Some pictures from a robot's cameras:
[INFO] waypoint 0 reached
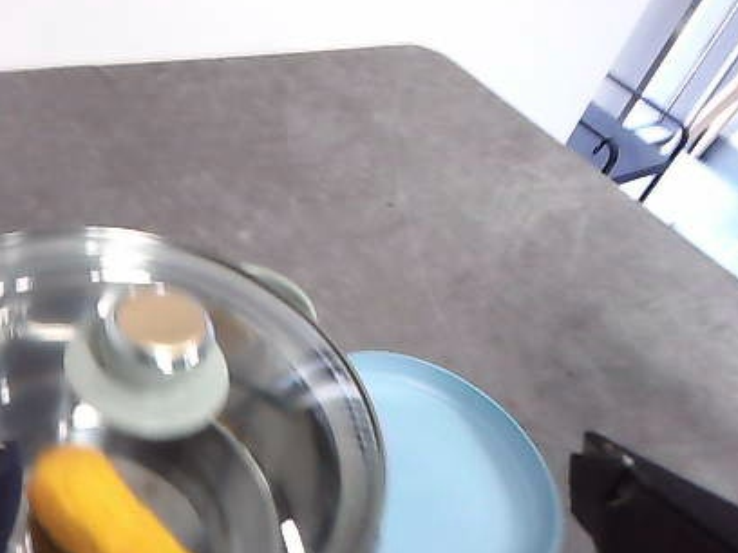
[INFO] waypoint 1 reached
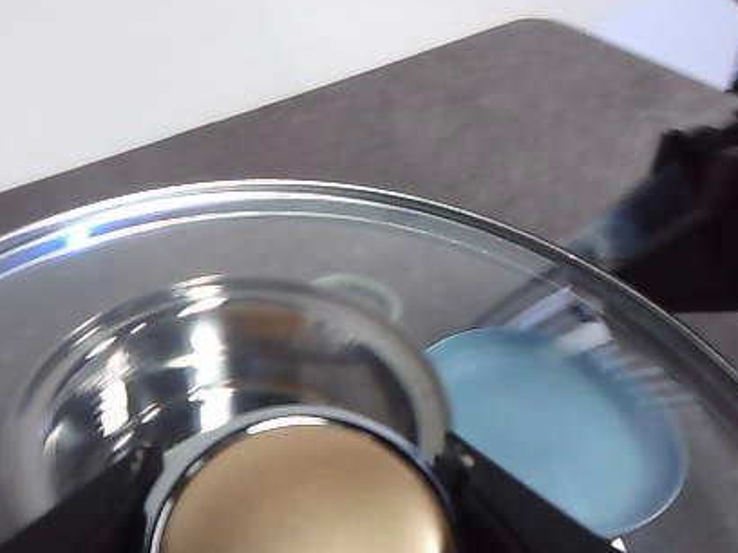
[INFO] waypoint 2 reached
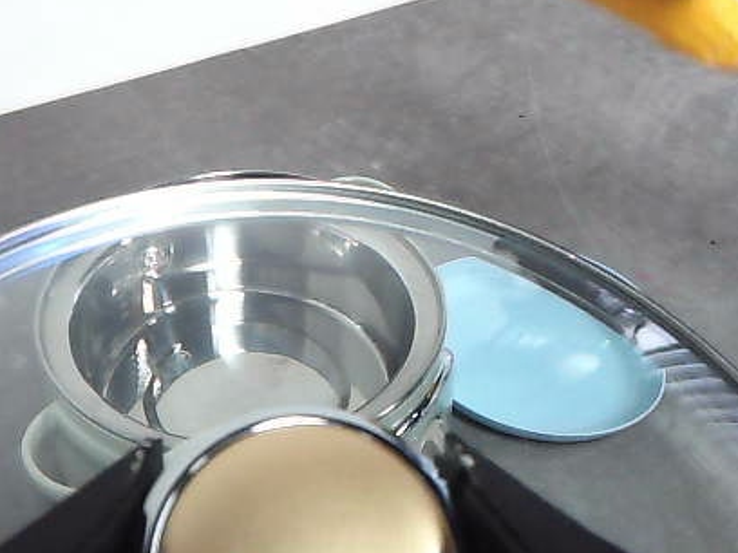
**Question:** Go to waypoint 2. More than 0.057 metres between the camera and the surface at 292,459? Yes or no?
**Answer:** Yes

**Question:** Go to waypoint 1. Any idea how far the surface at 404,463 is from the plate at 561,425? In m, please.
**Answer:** 0.517 metres

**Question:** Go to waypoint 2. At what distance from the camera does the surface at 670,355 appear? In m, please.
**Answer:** 0.182 metres

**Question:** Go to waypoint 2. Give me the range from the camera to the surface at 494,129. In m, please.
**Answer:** 0.868 metres

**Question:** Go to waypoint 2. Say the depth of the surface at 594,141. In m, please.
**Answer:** 0.860 metres

